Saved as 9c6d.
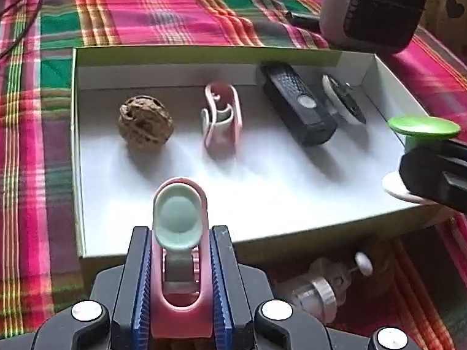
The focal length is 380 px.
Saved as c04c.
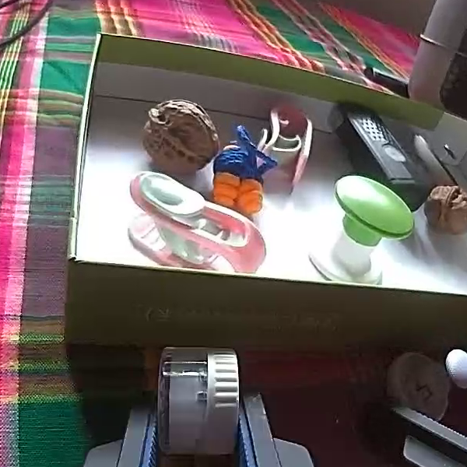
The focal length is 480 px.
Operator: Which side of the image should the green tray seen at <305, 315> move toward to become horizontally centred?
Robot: left
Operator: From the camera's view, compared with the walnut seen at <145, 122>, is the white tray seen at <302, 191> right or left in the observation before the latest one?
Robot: right
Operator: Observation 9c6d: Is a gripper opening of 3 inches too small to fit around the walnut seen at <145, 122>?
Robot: No.
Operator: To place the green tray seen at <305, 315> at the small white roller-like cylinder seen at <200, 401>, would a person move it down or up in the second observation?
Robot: down
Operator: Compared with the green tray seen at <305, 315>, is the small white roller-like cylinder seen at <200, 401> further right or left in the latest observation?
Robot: left
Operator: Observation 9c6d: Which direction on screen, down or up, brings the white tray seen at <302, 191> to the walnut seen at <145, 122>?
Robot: up
